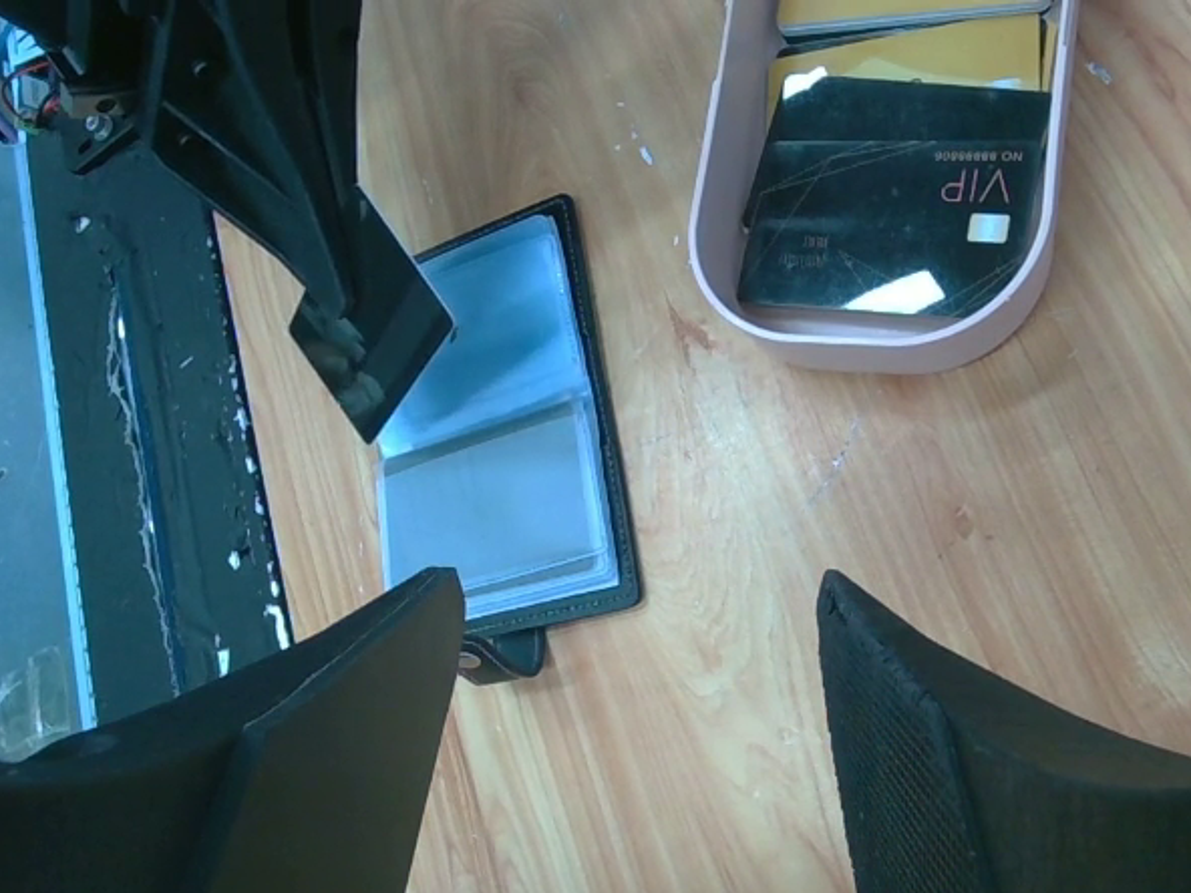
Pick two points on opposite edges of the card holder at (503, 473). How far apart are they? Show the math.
Real span ≈ 16.5 cm
Opposite edges: (457, 239), (529, 674)
Apparent span = sqrt((529 - 457)^2 + (674 - 239)^2) = 441 px
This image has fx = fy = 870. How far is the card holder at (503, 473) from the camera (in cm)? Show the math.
Depth = focal length * real span / apparent span = 870 * 16.5 / 441 = 32.6 cm
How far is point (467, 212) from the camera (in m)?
0.35
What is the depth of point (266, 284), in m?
0.40
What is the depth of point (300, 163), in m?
0.26
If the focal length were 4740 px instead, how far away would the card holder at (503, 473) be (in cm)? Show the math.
Depth = focal length * real span / apparent span = 4740 * 16.5 / 441 = 177.3 cm
